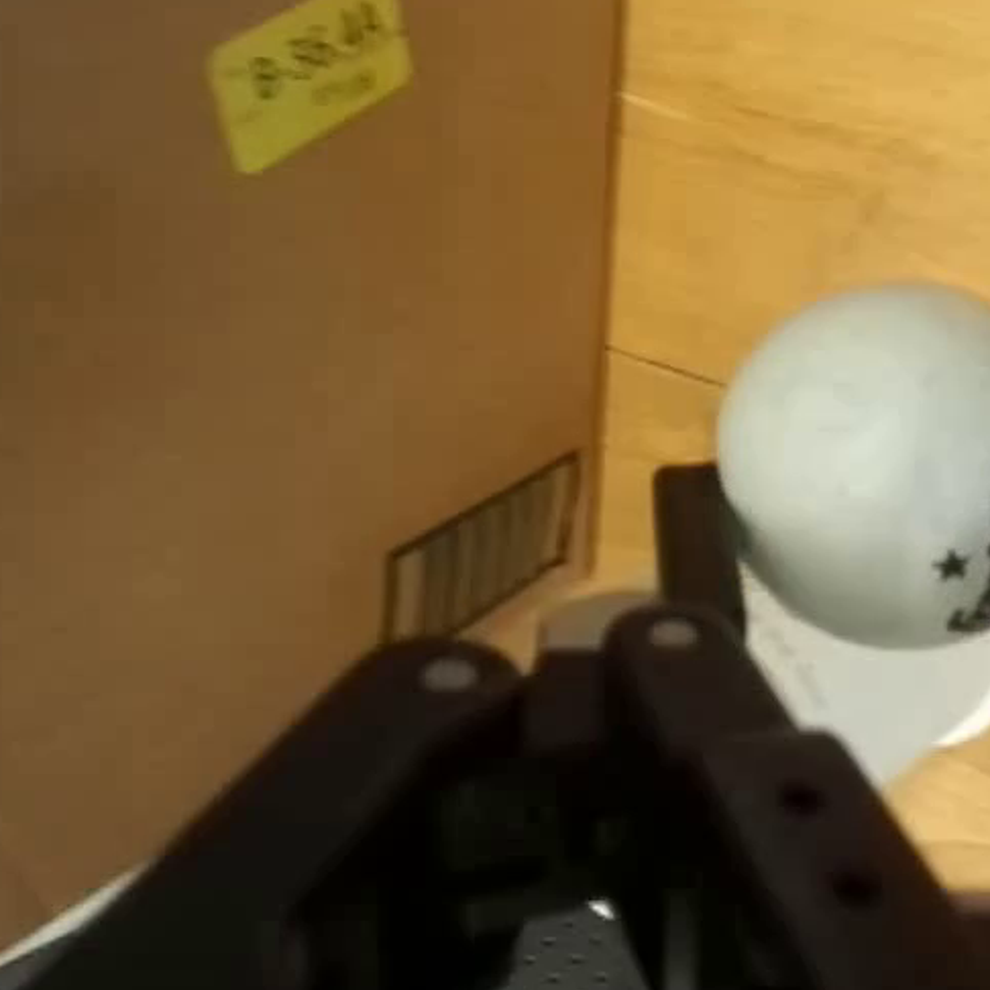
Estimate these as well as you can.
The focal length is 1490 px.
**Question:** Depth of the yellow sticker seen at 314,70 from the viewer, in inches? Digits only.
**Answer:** 11

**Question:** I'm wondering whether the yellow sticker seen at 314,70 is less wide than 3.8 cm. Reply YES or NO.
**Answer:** YES

